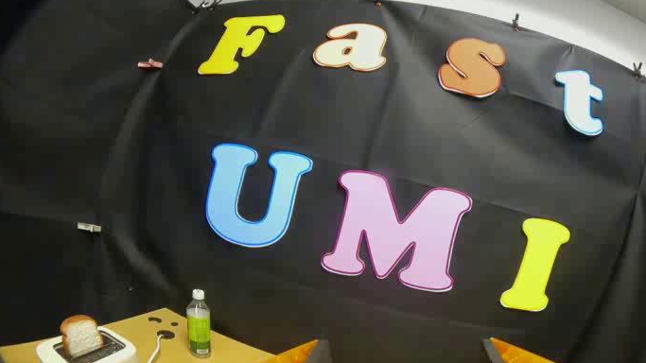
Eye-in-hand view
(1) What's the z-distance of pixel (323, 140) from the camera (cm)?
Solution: Pixel (323, 140) sits about 85.3 centimeters away.
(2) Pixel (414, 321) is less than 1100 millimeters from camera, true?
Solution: Yes.
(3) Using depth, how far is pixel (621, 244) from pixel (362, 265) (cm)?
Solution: Roughly 78.2 centimeters.
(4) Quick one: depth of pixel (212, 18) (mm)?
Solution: The camera is 1126 millimeters from pixel (212, 18).
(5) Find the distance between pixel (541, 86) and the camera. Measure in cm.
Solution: Roughly 72.2 centimeters from the viewpoint.
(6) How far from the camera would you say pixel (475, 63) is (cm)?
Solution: Maybe 78.7 centimeters.
